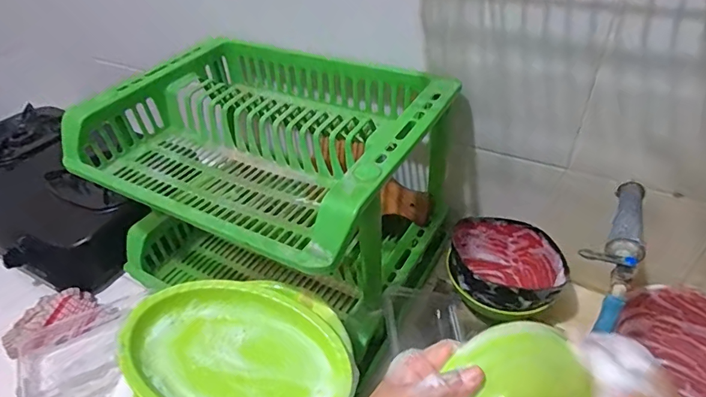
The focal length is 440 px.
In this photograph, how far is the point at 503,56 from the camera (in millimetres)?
600

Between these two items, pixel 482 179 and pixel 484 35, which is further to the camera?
pixel 482 179

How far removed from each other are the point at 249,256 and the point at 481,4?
23.62 inches

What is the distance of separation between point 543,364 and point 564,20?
0.418 m

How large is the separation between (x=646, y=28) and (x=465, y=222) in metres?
0.378

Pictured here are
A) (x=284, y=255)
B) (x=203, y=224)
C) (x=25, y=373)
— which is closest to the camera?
(x=284, y=255)

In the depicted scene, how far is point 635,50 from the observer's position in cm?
51.7

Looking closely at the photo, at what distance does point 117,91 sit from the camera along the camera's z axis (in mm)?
690

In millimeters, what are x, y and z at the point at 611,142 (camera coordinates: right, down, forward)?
(353, -77, 595)

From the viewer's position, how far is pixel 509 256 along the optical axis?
2.498ft

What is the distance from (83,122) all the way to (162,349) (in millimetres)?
368

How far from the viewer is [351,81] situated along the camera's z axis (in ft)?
2.365

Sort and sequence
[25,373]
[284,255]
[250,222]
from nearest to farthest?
[284,255] → [250,222] → [25,373]

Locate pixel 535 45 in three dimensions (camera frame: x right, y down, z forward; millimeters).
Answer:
(240, -200, 571)

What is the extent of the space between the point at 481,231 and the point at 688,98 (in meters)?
0.347

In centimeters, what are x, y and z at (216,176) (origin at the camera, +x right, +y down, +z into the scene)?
(-20.6, -3.4, 65.6)

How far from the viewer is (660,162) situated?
0.573 meters

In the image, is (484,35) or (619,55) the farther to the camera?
(484,35)

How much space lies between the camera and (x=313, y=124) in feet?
2.091

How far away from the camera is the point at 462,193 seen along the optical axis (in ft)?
2.449

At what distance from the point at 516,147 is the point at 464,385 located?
442 mm

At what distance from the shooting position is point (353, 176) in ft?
1.502

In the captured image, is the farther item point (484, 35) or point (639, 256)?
point (484, 35)
